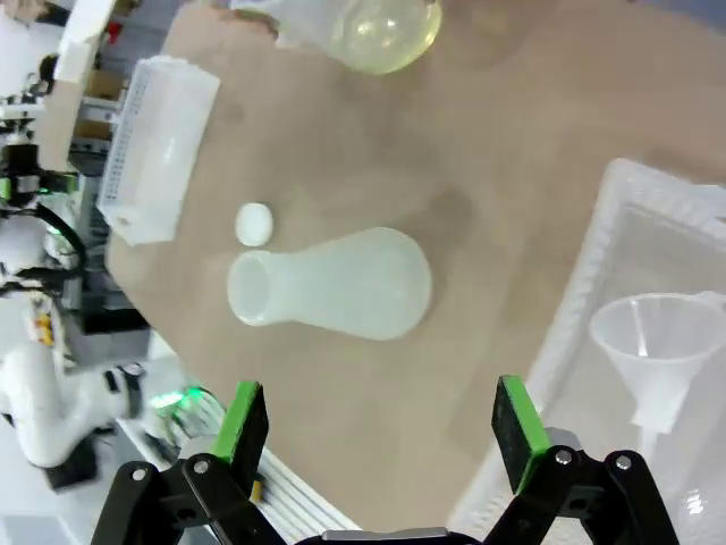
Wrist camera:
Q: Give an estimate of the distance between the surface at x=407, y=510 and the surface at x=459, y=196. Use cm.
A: 31.2cm
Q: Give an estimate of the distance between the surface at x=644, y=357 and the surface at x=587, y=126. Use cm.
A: 18.7cm
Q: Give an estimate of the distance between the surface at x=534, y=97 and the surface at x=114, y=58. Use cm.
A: 387.3cm
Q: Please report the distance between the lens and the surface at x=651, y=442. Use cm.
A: 25.5cm
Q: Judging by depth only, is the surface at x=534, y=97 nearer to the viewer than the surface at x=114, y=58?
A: yep
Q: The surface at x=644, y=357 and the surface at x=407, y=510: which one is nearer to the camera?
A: the surface at x=644, y=357
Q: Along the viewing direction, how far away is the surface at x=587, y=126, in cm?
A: 28.5cm
